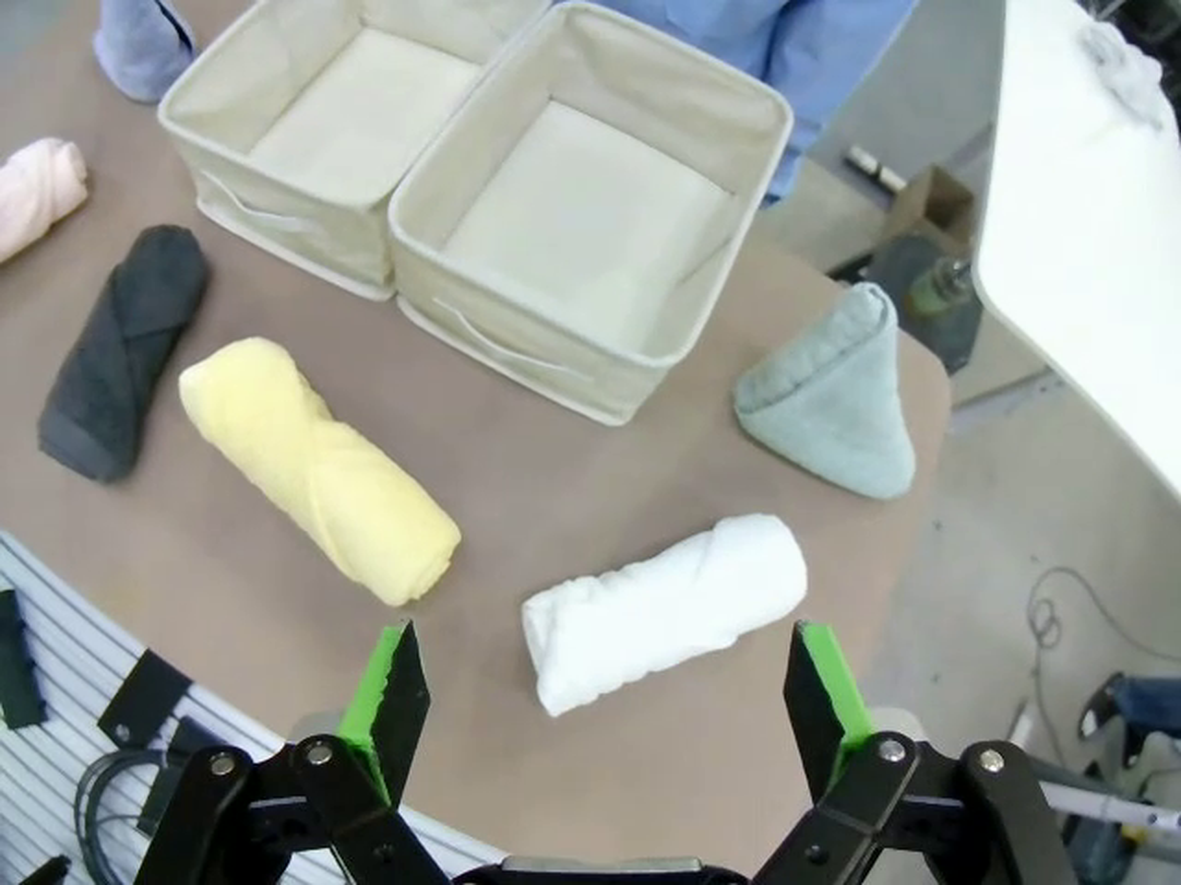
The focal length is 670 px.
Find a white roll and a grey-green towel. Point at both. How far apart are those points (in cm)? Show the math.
White roll: pixel (613, 627), depth ≈ 44.5 cm
Grey-green towel: pixel (822, 404), depth ≈ 47.3 cm
Offset in the image plane ≈ 21.9 cm
Depth offset = 47.3 - 44.5 = 2.8 cm
Distance = sqrt(offset in the image plane^2 + depth offset^2) = sqrt(21.9^2 + 2.8^2) = 22.1 cm
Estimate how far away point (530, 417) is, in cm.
53.5
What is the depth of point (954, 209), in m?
1.659
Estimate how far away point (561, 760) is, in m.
0.490
